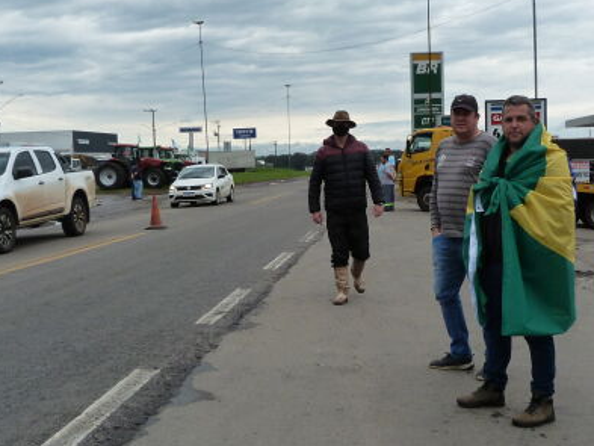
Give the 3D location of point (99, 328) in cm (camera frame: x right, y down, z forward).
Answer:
(-174, 93, 748)

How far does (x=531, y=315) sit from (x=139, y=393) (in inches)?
100

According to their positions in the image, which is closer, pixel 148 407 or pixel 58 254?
pixel 148 407

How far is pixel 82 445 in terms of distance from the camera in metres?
4.42

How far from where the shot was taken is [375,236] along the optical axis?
1644 centimetres

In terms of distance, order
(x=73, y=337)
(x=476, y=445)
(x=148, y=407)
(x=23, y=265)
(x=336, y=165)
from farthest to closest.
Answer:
(x=23, y=265) → (x=336, y=165) → (x=73, y=337) → (x=148, y=407) → (x=476, y=445)

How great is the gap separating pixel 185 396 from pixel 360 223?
3806 millimetres

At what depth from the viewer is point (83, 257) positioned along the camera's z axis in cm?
1343

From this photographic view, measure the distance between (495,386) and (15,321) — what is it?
4863 mm

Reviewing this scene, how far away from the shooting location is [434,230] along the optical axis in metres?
5.67

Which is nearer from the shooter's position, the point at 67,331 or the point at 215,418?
the point at 215,418

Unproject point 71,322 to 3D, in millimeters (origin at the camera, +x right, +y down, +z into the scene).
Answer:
(-2057, 913, 7803)

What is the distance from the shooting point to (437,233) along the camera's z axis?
224 inches

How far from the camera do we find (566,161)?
4555 millimetres

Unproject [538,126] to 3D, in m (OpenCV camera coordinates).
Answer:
(1.33, -0.53, 4.52)

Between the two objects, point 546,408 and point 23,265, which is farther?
point 23,265

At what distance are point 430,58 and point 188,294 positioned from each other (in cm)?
2169

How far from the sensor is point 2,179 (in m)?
14.9

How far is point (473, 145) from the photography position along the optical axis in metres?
5.53

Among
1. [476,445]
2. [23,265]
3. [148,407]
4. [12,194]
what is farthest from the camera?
[12,194]

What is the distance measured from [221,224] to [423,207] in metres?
6.34

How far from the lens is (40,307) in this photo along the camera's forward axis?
8702 millimetres

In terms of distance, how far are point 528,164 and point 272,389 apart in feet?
7.37
